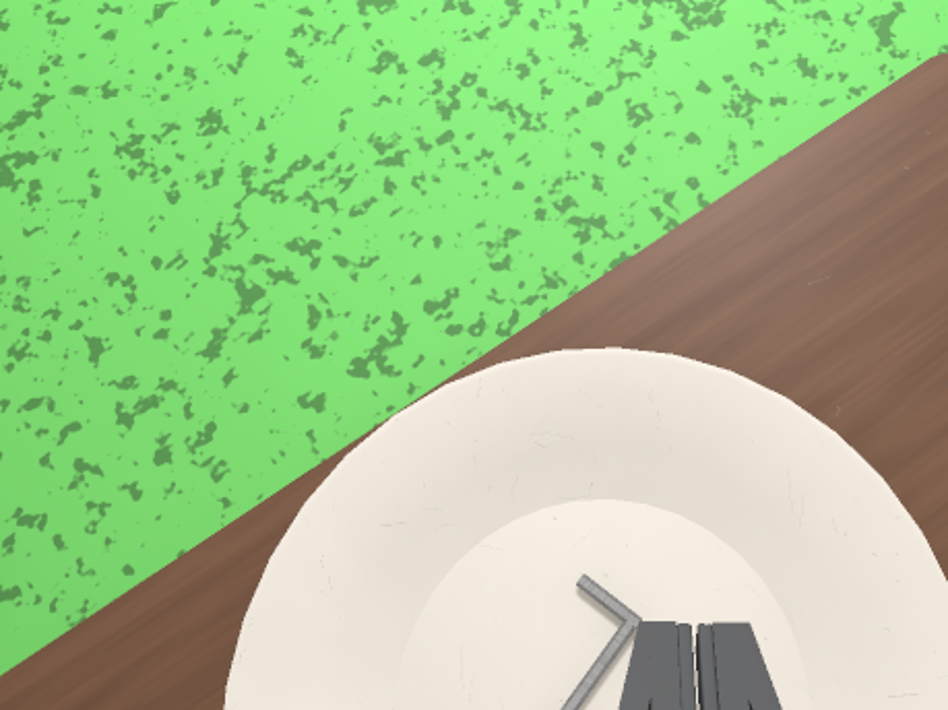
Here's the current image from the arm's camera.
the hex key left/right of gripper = Left
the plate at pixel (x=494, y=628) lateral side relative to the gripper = Left
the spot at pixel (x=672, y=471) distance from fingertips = 27.4 cm
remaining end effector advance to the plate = 15.5 cm
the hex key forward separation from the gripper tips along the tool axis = 13.6 cm
